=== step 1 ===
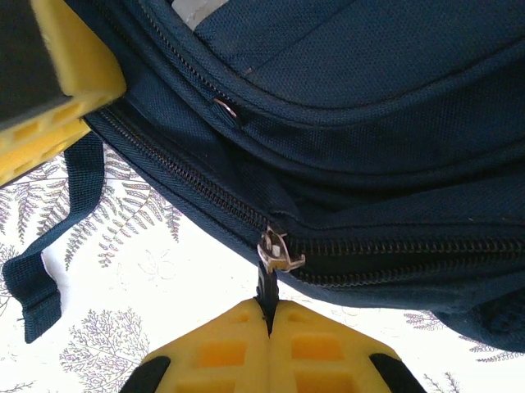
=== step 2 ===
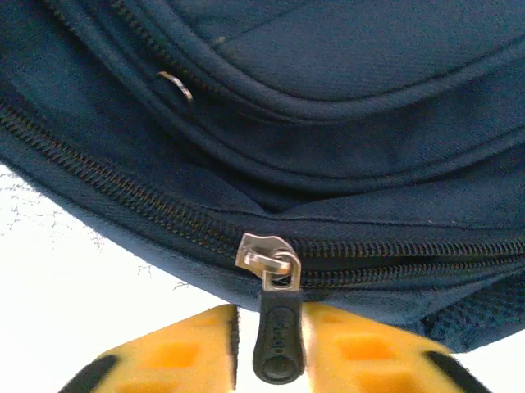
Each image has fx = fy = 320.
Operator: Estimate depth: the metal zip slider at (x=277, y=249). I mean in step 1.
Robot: Approximately 9.5 centimeters
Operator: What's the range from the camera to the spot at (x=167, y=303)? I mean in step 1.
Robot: Approximately 17.1 centimeters
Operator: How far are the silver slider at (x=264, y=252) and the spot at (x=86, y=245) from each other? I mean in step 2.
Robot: Approximately 8.0 centimeters
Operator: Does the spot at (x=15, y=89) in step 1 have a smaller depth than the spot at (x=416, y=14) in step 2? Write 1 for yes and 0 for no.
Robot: 1
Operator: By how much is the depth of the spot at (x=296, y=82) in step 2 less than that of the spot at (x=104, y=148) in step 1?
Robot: 6.2 centimeters
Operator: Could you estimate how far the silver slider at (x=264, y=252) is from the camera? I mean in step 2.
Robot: Approximately 9.5 centimeters
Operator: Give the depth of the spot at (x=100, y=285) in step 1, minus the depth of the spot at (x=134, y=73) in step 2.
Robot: 6.6 centimeters
